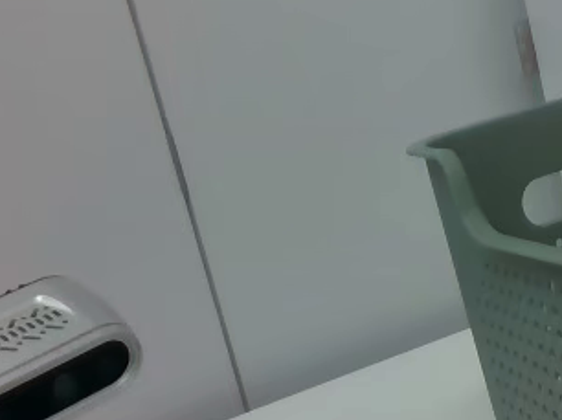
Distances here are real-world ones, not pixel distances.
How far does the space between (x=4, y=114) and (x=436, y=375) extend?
36.0 cm

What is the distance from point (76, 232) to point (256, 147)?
0.15 metres

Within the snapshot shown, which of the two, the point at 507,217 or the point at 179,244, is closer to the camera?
the point at 507,217

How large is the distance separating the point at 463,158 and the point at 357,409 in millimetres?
272

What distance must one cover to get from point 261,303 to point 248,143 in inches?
5.06

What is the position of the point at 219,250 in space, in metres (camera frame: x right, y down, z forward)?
(-0.048, 0.032, 0.880)

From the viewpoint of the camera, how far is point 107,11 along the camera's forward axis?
2.728 ft

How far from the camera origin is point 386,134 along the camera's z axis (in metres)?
0.90

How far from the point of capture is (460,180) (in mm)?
485

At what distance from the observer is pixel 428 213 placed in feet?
3.02

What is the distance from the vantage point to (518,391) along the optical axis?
0.50 m

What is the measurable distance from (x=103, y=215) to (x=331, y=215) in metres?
0.18

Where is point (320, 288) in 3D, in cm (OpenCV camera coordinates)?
(3.2, 6.4, 90.6)

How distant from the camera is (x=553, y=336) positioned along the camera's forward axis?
0.44m

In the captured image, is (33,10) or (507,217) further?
(33,10)

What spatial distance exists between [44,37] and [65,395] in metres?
0.45

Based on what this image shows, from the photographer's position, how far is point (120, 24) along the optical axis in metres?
0.83

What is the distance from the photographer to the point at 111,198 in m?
0.85

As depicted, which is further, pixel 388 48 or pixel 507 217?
pixel 388 48

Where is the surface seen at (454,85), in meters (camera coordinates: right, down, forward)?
(0.143, -0.104, 0.912)

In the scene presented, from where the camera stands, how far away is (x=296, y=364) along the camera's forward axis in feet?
2.98
